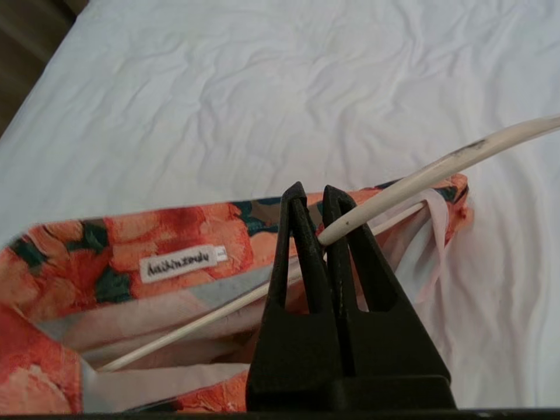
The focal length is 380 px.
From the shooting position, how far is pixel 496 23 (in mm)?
512

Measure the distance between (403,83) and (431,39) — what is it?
0.082 metres

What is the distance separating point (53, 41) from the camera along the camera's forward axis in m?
1.431

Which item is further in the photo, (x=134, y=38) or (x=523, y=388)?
(x=134, y=38)

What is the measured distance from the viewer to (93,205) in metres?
0.609

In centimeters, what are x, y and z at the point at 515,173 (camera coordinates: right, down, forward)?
(27.3, -4.2, 43.0)

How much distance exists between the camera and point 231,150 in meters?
0.577

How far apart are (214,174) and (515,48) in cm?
44.7

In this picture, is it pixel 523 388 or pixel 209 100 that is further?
pixel 209 100

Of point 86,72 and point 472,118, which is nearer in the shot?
point 472,118

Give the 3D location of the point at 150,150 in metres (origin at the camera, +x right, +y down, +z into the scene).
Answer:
(-0.213, -0.097, 0.624)

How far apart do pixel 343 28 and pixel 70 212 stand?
525 mm

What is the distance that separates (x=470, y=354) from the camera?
0.379 m

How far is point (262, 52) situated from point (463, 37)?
1.012 feet

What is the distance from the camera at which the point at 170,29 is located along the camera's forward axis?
0.723 m

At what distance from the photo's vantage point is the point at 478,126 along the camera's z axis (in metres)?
0.467

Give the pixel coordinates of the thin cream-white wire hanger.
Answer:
(452, 160)

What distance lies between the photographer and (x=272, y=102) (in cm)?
59.0
